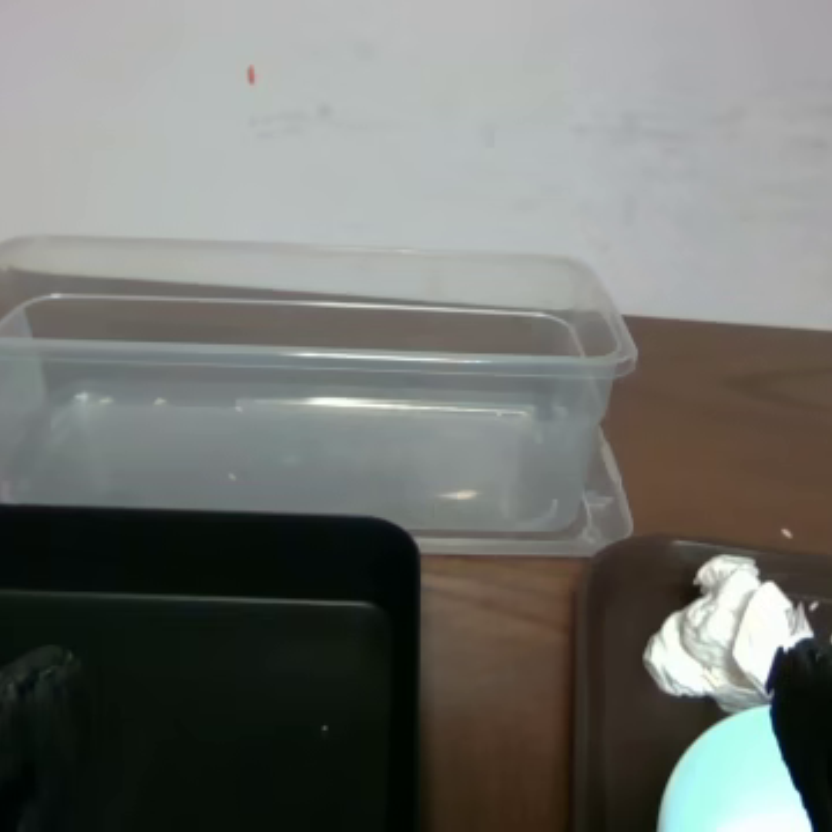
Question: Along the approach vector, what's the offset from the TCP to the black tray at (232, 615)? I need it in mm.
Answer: 176 millimeters along the approach axis.

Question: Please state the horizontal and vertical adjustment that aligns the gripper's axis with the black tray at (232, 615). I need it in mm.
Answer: To center the black tray at (232, 615) on the tool axis, the gripper moves 81 millimeters left and 142 millimeters down.

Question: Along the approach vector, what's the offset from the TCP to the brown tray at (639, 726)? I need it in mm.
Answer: 127 millimeters along the approach axis.

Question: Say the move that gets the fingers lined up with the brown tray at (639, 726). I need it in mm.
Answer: 79 millimeters right and 152 millimeters down should do it.

